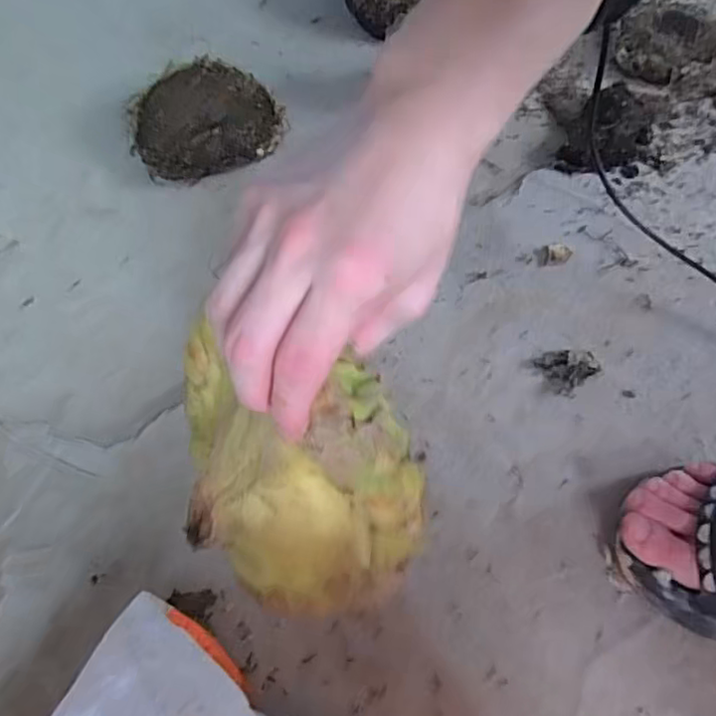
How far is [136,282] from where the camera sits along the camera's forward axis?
0.63 metres

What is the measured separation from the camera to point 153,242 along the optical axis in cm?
65.4

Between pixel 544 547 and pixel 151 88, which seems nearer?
pixel 544 547

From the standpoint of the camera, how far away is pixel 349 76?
2.521 feet

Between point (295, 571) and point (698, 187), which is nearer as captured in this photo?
point (295, 571)

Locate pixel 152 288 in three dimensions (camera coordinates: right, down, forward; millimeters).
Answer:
(-202, -68, 623)

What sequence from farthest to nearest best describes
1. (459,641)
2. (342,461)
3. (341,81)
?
(341,81), (459,641), (342,461)

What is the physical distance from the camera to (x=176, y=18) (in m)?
0.84

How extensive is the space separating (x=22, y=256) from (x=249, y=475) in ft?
1.55

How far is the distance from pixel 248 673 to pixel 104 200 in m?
0.50

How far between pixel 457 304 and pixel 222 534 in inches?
13.86

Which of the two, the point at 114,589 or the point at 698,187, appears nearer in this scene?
the point at 114,589

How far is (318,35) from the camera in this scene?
823 mm

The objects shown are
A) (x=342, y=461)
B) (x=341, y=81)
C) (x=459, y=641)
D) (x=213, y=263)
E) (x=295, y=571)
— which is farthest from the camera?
(x=341, y=81)

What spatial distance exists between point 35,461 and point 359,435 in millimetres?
384

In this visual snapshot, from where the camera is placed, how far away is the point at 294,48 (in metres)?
0.81

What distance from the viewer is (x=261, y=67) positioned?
2.574 feet

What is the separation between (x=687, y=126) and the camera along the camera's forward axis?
710mm

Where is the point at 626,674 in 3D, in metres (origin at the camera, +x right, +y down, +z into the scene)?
(0.186, 0.220, 0.438)

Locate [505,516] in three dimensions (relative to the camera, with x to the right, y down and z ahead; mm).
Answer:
(115, 124, 494)

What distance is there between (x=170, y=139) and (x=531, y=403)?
460 millimetres

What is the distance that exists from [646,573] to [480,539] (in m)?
0.12

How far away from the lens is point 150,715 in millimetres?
293
